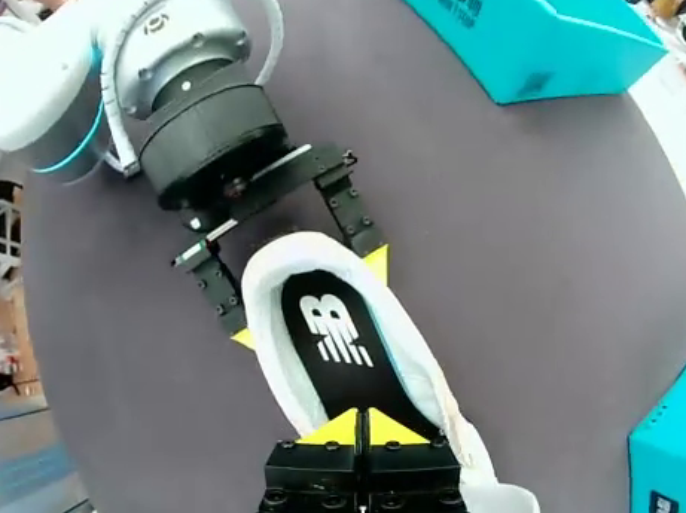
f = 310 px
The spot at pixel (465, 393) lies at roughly 22.6 cm from the camera.
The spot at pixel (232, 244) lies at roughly 26.0 cm from the camera.
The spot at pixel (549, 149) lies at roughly 27.4 cm from the camera.
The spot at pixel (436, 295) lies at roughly 24.5 cm from the camera.
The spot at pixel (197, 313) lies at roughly 24.8 cm from the camera.
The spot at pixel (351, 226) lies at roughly 19.6 cm from the camera.
